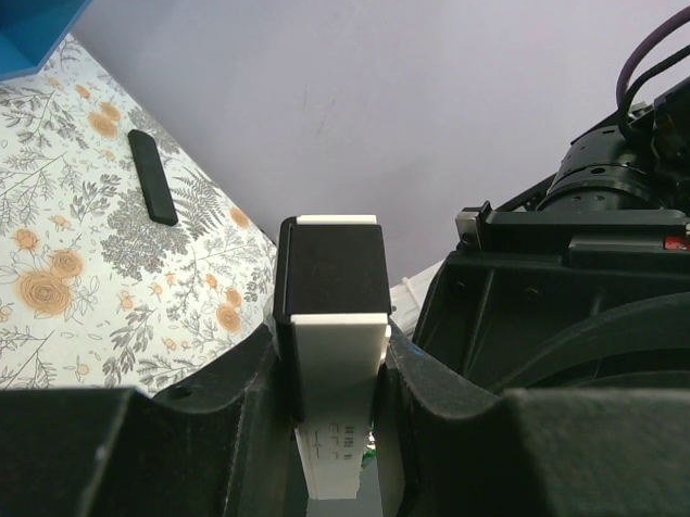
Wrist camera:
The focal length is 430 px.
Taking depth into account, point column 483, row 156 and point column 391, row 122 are 17 cm apart.
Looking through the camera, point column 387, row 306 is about 8 cm away.
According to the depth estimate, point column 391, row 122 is 69 cm from the camera.
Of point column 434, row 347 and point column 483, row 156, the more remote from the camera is point column 483, row 156.
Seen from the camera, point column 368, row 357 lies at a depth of 9 cm.
